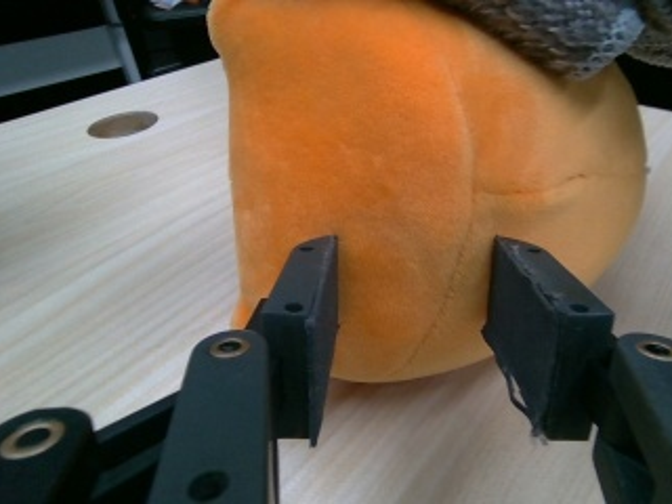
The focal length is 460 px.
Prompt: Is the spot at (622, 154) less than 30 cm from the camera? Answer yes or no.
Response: Yes

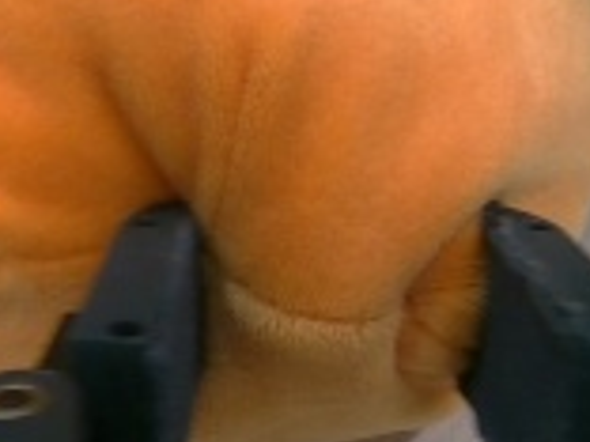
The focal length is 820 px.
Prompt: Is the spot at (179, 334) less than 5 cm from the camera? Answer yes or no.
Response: No

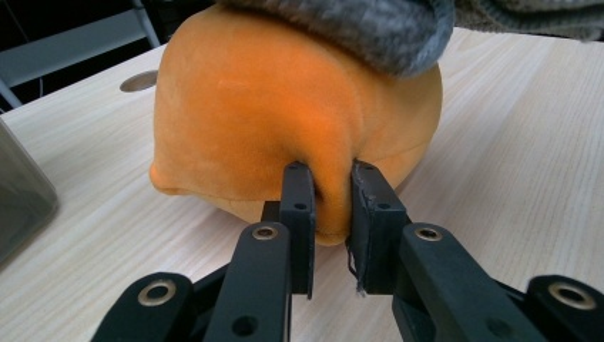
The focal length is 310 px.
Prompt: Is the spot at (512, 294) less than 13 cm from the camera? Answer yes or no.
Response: Yes

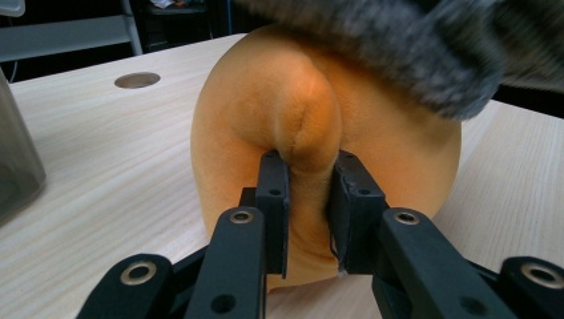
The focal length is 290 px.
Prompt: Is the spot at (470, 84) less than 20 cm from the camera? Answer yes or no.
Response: Yes

